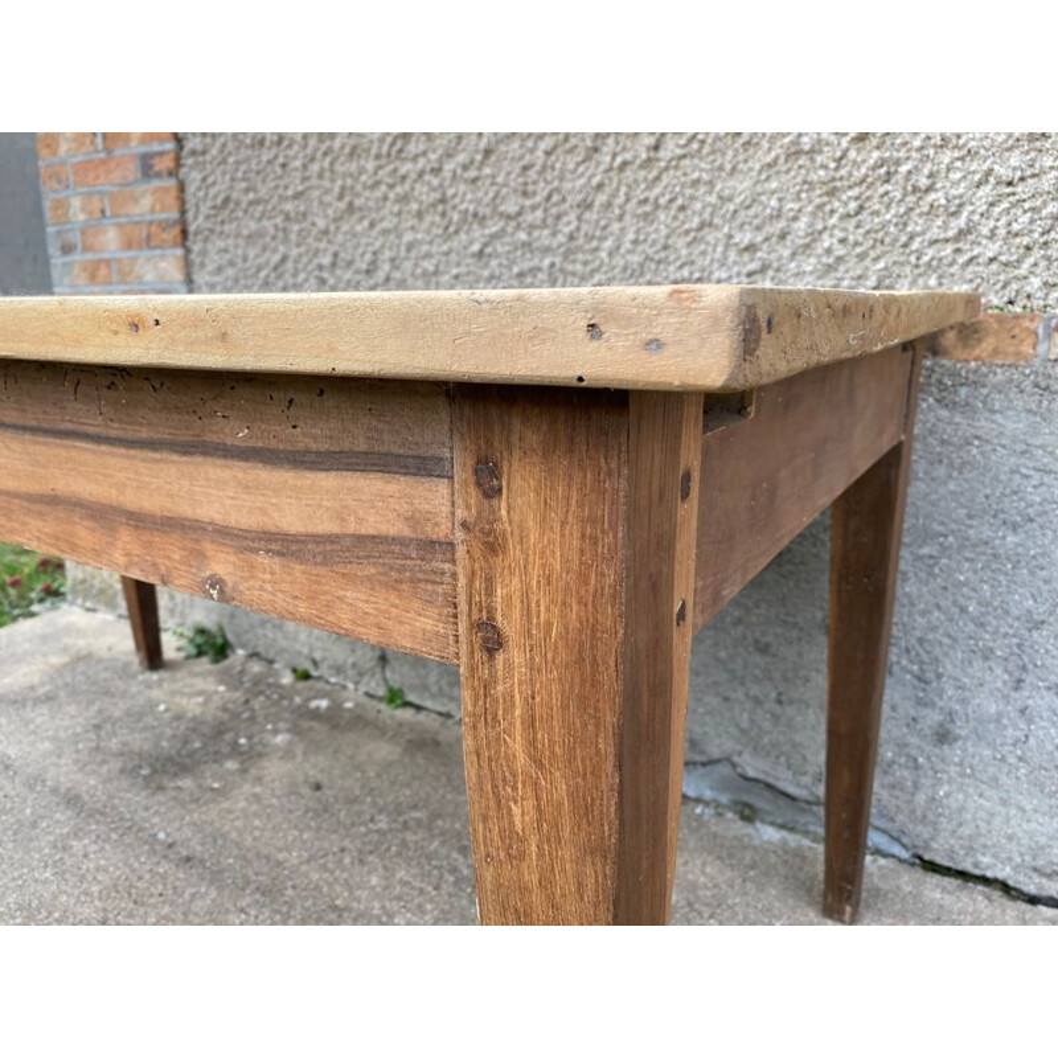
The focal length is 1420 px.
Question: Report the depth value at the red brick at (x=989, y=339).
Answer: 2.14 m

